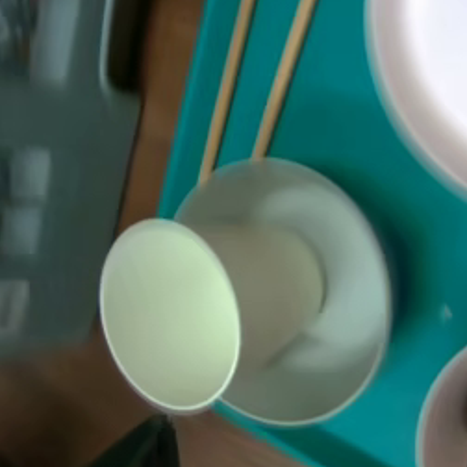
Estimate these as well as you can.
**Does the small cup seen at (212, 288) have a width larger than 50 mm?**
yes

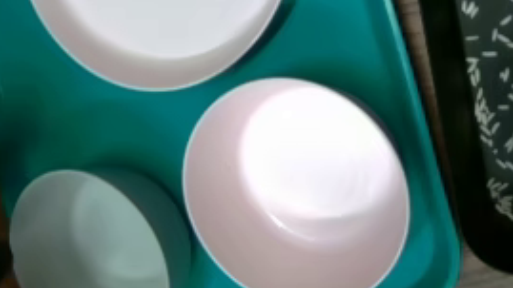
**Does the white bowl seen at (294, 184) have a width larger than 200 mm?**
no

